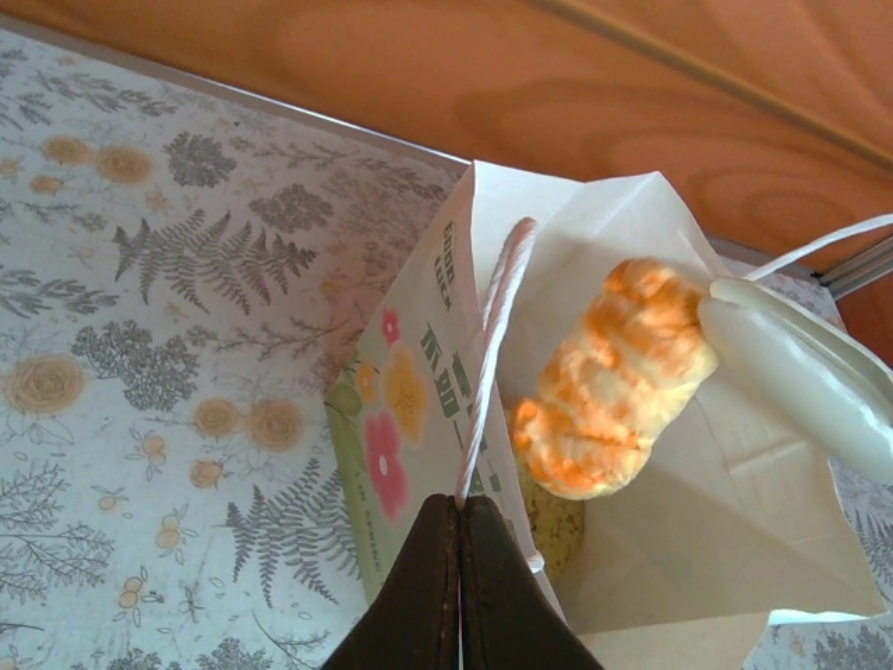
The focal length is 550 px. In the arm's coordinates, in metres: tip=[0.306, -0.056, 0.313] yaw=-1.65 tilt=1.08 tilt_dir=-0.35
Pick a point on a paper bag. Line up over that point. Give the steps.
Paper bag: at (730, 531)
Where the gripper would land: (240, 624)
Gap right in the picture ≈ 0.182 m
Gap up in the picture ≈ 0.030 m
Picture right, in the arm's axes = (cos(yaw), sin(yaw)) = (cos(-1.65), sin(-1.65)) = (-0.079, -0.997)
Picture up, in the arm's axes = (-sin(yaw), cos(yaw)) = (0.997, -0.079)
Move = gap right × picture right + gap up × picture up = 0.182 × (-0.079, -0.997) + 0.030 × (0.997, -0.079) = (0.016, -0.184) m
New position = tip + move = (0.306, -0.056) + (0.016, -0.184) = (0.322, -0.240) m
Length of the move = √(0.016² + (-0.184)²) = 0.185 m
Already lined up (within 0.02 m)? 0.185 ≥ 0.02, so no
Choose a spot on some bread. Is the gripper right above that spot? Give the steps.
Bread: at (636, 356)
Where the gripper would land: (240, 624)
Gap right in the picture ≈ 0.109 m
Gap up in the picture ≈ 0.086 m
Picture right, in the arm's axes = (cos(yaw), sin(yaw)) = (cos(-1.65), sin(-1.65)) = (-0.079, -0.997)
Picture up, in the arm's axes = (-sin(yaw), cos(yaw)) = (0.997, -0.079)
Move = gap right × picture right + gap up × picture up = 0.109 × (-0.079, -0.997) + 0.086 × (0.997, -0.079) = (0.077, -0.115) m
New position = tip + move = (0.306, -0.056) + (0.077, -0.115) = (0.383, -0.171) m
Length of the move = √(0.077² + (-0.115)²) = 0.138 m
Lined up (within 0.02 m)? 0.138 ≥ 0.02, so no
